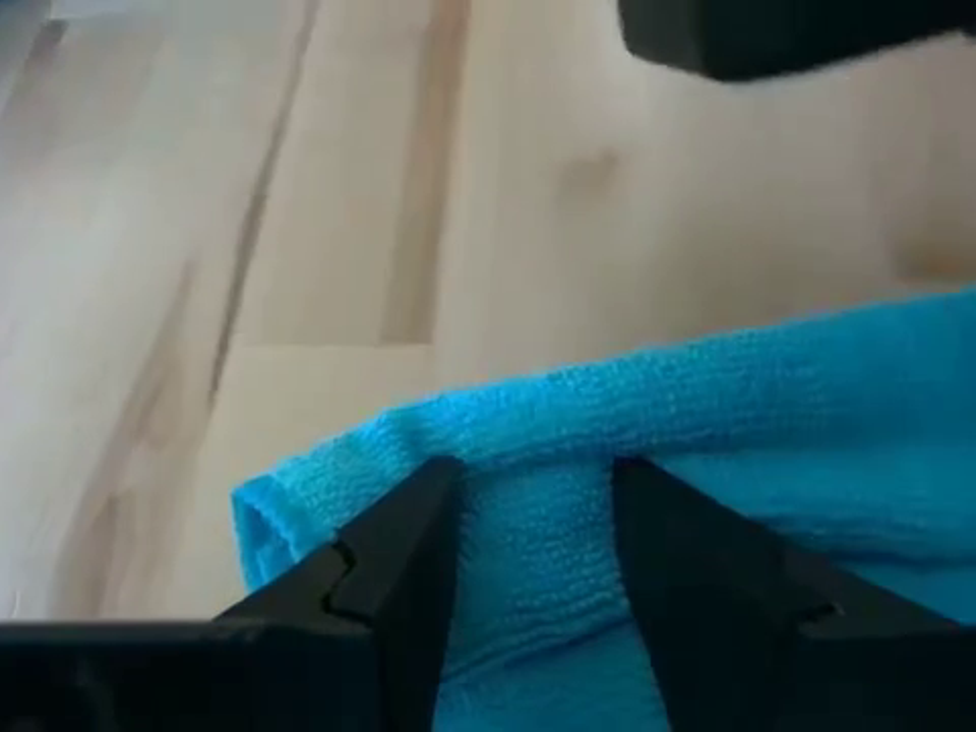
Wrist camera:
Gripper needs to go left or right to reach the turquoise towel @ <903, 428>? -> The answer is right.
